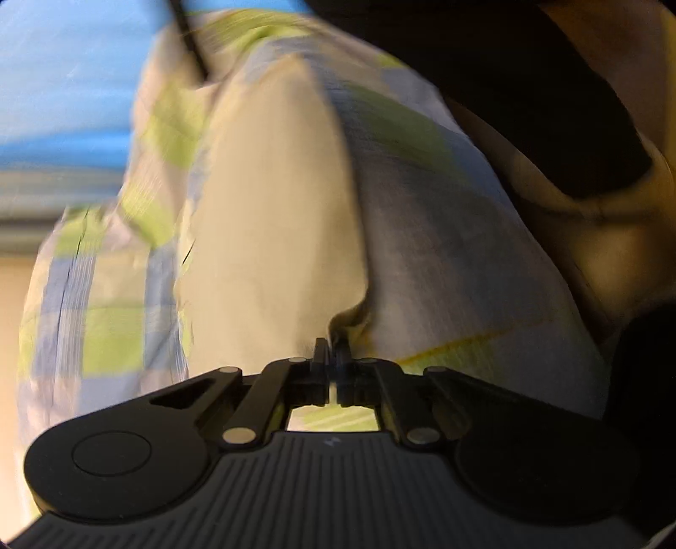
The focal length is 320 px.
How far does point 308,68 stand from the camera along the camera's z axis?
282 mm

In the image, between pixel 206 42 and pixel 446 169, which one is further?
pixel 206 42

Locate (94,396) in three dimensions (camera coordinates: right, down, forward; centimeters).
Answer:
(-43.3, 23.4, 42.1)

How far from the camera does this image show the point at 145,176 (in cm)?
57.8

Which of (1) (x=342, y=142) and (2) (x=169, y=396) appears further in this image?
(1) (x=342, y=142)

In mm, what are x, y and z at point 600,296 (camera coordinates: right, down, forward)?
(342, 35, 292)

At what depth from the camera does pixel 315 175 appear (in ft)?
0.671

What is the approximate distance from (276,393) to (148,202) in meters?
0.706

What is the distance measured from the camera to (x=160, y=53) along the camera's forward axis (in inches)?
15.65

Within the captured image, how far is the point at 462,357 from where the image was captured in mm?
143

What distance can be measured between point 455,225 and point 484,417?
0.170 metres

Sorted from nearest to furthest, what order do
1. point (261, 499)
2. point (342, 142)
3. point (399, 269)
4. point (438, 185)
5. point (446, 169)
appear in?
point (261, 499) → point (399, 269) → point (342, 142) → point (438, 185) → point (446, 169)

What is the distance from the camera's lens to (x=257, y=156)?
0.271 m

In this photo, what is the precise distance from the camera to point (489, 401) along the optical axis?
0.239 ft

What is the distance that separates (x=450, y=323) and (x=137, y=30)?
801 millimetres

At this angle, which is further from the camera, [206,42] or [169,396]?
[206,42]

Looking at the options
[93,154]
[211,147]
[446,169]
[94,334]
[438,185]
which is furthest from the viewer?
[93,154]

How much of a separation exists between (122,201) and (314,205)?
67.9 centimetres

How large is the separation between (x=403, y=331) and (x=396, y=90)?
17.47 inches

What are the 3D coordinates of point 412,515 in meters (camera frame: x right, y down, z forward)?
(0.013, 0.040, 0.038)

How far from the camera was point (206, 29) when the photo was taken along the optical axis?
14.79 inches

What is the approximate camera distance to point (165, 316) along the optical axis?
1.972 ft

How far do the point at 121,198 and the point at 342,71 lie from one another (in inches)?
24.06
